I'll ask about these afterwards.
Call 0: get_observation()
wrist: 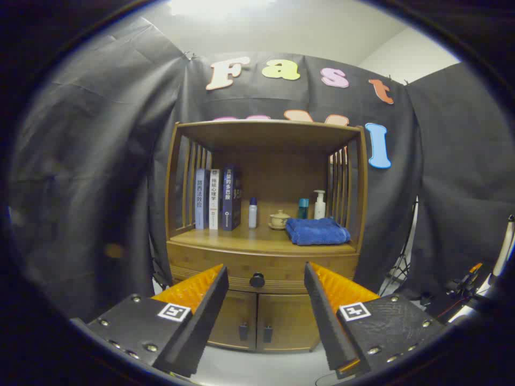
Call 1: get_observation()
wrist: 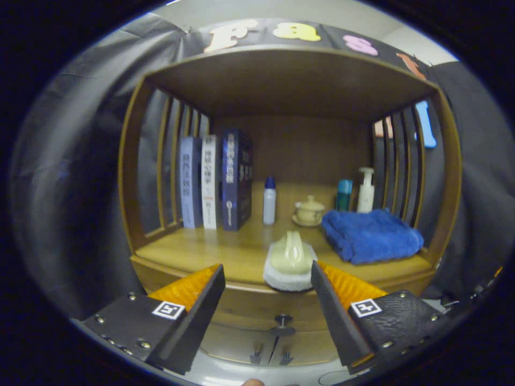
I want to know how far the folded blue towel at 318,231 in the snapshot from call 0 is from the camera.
463 millimetres
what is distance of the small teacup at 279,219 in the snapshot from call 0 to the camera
653 millimetres
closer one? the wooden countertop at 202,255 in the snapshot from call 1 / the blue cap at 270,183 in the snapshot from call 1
The wooden countertop
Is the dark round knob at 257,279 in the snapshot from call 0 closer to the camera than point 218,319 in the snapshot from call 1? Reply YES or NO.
NO
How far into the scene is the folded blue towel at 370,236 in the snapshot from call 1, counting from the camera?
232 millimetres
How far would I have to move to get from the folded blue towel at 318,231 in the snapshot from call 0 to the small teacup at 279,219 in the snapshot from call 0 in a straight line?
210 millimetres
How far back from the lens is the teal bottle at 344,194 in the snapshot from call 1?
418 millimetres
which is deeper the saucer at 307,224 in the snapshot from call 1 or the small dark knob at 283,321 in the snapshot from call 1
The saucer
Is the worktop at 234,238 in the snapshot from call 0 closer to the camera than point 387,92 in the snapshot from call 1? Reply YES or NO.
NO
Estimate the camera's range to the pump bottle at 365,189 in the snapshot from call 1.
411 millimetres
